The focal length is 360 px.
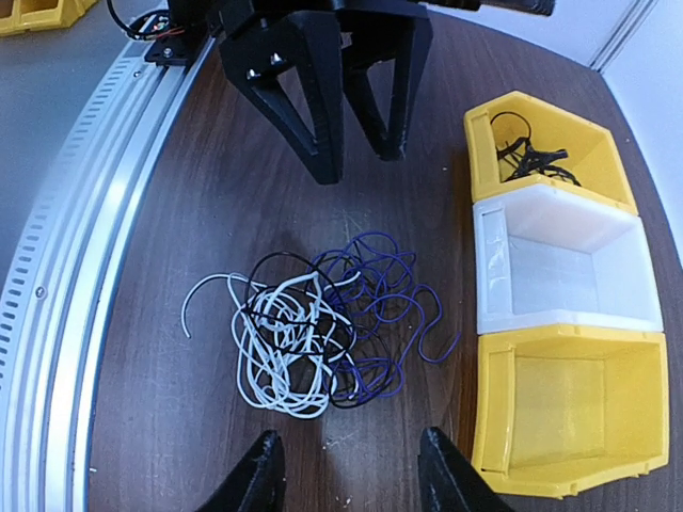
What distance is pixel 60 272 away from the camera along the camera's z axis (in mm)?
250

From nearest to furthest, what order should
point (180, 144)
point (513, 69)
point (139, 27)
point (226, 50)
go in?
point (226, 50)
point (180, 144)
point (139, 27)
point (513, 69)

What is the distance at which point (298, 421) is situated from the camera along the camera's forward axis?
0.244 m

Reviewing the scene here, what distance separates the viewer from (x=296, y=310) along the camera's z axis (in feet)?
0.902

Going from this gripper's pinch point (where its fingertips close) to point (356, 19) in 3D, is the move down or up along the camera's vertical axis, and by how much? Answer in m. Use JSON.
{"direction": "up", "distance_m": 0.163}

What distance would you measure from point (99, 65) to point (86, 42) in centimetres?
8.5

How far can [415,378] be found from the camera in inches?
10.65

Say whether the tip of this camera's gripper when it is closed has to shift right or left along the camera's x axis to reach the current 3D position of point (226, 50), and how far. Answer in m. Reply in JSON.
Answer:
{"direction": "left", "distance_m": 0.059}

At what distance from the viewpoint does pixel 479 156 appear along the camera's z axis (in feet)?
1.083

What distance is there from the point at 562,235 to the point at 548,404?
16.8 centimetres

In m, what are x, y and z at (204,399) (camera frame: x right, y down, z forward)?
(-0.105, 0.107, 0.238)

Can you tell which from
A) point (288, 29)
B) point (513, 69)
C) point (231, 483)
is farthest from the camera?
point (513, 69)

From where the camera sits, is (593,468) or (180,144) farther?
(180,144)

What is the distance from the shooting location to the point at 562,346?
0.802 feet

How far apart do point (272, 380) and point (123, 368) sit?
0.396 feet

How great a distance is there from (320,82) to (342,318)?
17.9 centimetres

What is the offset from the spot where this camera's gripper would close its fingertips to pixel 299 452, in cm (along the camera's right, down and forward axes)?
(-3.6, 8.9, 14.2)

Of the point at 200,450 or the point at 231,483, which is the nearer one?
the point at 231,483

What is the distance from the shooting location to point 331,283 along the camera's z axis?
0.284 meters

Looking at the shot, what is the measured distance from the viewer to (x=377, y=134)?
19.6 centimetres

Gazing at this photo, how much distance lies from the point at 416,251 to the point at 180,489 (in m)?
0.275

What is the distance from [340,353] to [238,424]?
0.306 feet

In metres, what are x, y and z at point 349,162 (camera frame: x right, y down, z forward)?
(0.003, -0.088, 0.344)

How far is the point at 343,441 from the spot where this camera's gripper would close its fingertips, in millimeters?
172

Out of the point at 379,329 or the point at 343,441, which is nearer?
the point at 343,441

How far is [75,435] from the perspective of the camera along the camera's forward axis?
0.203 metres

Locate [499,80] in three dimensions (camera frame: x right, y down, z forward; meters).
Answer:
(0.224, -0.253, 0.456)
